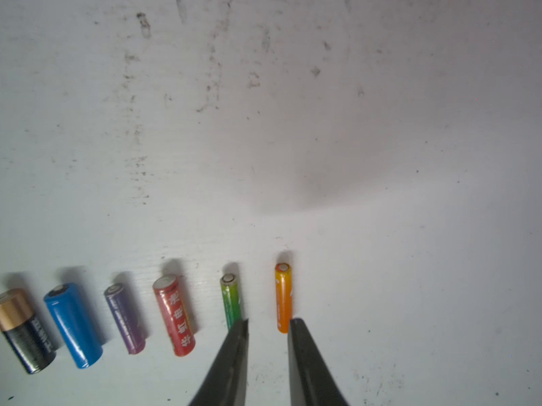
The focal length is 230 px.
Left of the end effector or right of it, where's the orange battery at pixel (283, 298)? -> That's right.
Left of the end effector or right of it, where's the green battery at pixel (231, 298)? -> That's left.
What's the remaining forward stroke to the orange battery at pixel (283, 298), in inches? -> About 1.5 inches, forward only.
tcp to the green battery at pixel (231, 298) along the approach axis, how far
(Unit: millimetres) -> I'd say 34 millimetres.
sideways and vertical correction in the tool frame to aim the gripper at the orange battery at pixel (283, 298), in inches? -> It's 0.5 inches to the right and 0.9 inches down.
